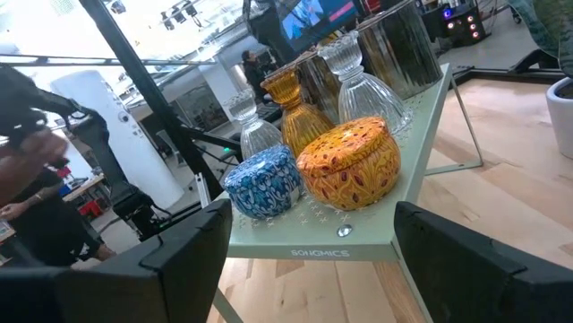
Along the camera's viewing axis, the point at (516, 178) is 35.1 centimetres out.
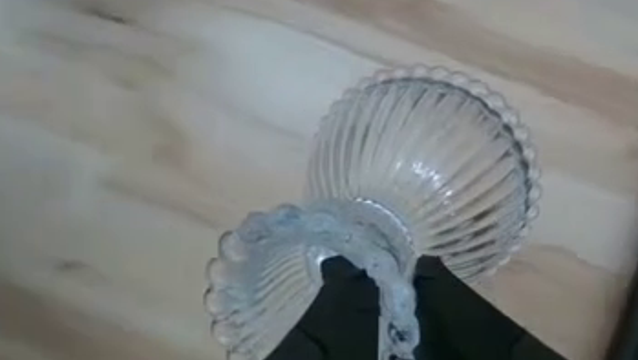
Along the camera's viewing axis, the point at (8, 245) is 37.3 centimetres out.
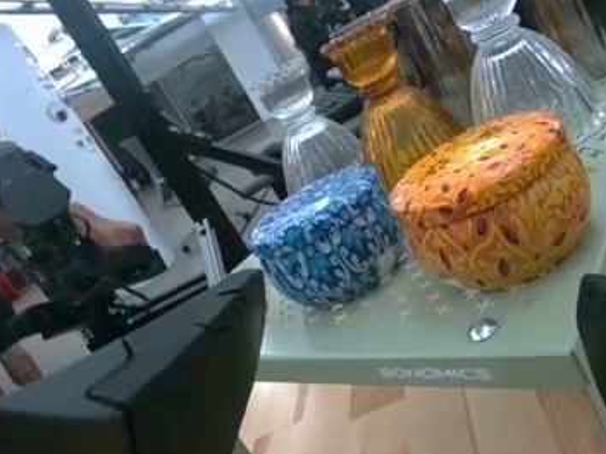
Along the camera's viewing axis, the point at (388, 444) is 38.1 centimetres out.
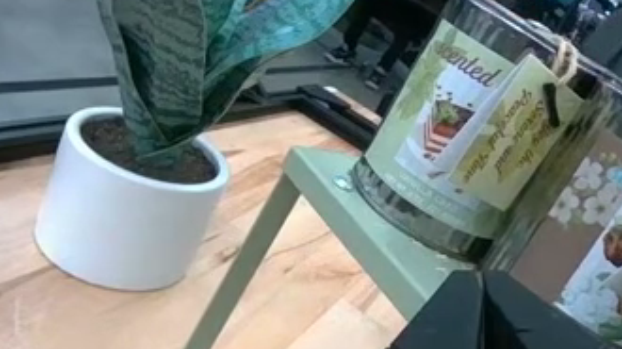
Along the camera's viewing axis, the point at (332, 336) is 40.5 centimetres out.
